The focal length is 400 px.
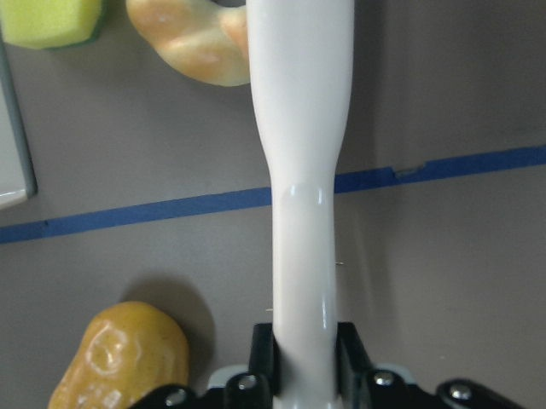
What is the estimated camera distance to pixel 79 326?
9.19 inches

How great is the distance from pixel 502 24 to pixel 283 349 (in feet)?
0.583

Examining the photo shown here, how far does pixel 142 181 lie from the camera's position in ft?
0.703

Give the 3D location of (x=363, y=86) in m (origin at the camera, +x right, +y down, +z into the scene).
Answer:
(0.044, -0.059, 0.196)

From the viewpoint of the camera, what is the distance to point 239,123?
0.205 metres

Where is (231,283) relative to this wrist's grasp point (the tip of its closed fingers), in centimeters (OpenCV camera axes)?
(-3.6, -1.5, 6.0)

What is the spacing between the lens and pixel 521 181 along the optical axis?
197 millimetres

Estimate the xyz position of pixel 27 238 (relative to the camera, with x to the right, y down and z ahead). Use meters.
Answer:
(-0.141, 0.019, 0.226)

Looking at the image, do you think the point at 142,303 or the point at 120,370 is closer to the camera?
the point at 120,370

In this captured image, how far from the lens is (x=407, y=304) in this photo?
0.214 metres

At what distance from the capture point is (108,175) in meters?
0.215

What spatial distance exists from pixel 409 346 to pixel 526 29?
0.170 metres

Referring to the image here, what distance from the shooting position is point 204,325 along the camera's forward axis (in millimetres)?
226

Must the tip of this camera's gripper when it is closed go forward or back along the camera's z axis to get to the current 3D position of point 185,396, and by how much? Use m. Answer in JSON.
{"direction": "back", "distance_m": 0.055}

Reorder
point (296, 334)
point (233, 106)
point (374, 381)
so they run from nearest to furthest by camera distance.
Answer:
point (374, 381) → point (296, 334) → point (233, 106)

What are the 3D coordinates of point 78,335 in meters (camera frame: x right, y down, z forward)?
(-0.116, 0.077, 0.235)

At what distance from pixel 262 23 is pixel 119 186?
0.120 metres

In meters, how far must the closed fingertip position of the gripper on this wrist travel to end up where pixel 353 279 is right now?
0.064

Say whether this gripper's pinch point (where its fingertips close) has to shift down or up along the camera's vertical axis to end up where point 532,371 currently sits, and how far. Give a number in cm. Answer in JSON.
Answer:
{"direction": "down", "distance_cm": 3.2}

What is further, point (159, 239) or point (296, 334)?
point (159, 239)

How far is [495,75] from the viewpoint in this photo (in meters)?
0.190

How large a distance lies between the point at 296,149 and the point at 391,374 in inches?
3.23

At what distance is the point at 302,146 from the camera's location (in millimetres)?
148

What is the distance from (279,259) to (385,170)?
86 millimetres

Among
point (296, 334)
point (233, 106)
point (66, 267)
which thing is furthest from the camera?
point (66, 267)

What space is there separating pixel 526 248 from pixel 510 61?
0.094 meters

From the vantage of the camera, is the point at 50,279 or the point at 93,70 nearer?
the point at 93,70
